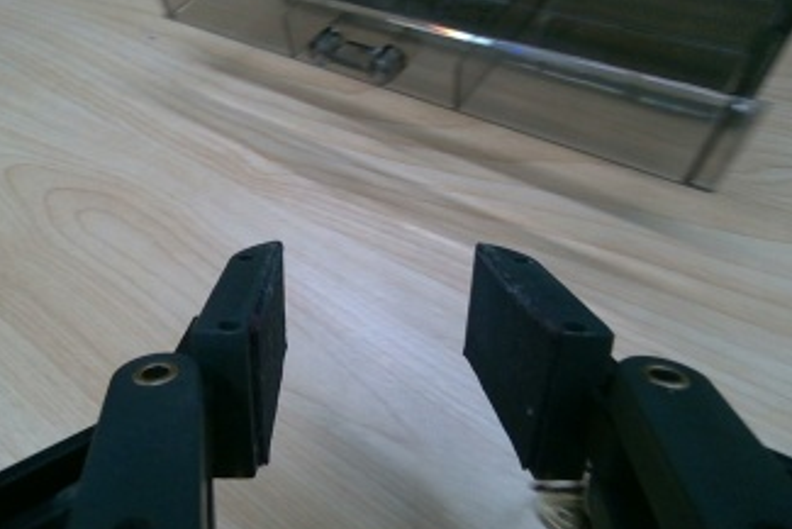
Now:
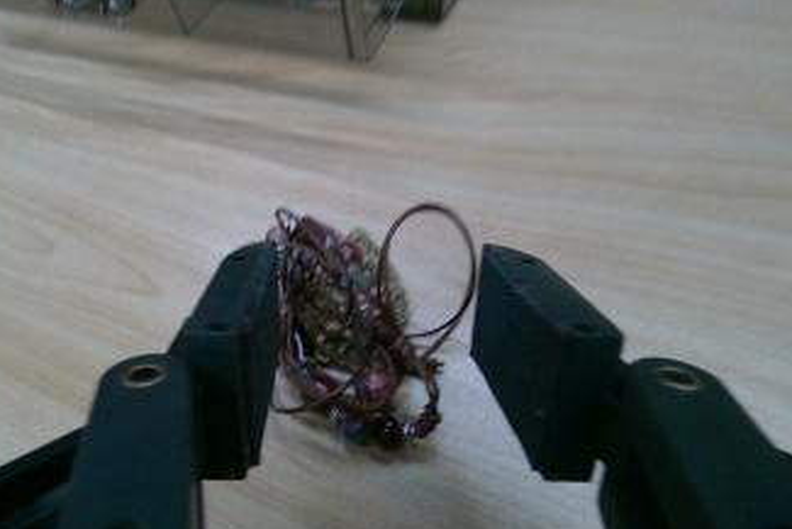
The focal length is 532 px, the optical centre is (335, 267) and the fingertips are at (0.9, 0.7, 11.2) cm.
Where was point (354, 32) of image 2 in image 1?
[717, 155]
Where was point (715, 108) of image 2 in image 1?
out of view
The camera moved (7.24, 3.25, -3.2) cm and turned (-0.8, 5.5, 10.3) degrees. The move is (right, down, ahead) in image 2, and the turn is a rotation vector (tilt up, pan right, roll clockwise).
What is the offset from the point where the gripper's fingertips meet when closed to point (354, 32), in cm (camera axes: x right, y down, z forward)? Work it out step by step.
In image 1: (717, 155)
Lens distortion: small
Without the rotation = (717, 155) rotated by (0.8, -5.5, -10.3) degrees = (621, 96)
Parallax in x = 621 - 354 = 267 px
Pixels from centre = 621 - 335 = 286 px
Depth = (focal length * move right - pixels from centre * move ahead) / parallax = (532 * 7.24 - 286 * (-3.2)) / 267 = (3851.68 - (-915.2)) / 267 = 4766.88 / 267 = 17.9 cm
Right of the camera = (x - centre x) * depth / focal length = (354 - 335) * 17.9 / 532 = 0.6 cm
Down from the camera = (y - centre y) * depth / focal length = (32 - 267) * 17.9 / 532 = -7.9 cm
Offset = (right, down, depth) - fingertips = (0.6, -7.9, 17.9) - (0.9, 0.7, 11.2) = (-0.3, -8.6, 6.7) cm
Between the fingers? no
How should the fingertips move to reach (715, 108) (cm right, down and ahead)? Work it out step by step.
In image 1: out of view, so can't triangulate
Depth by eye ~ 19.5 cm
Right of the camera ~ 14.1 cm
Down from the camera ~ -5.9 cm
Offset = (right, down, depth) - fingertips = (14.1, -5.9, 19.5) - (0.9, 0.7, 11.2) = (13.2, -6.6, 8.3) cm
Between the fingers? no
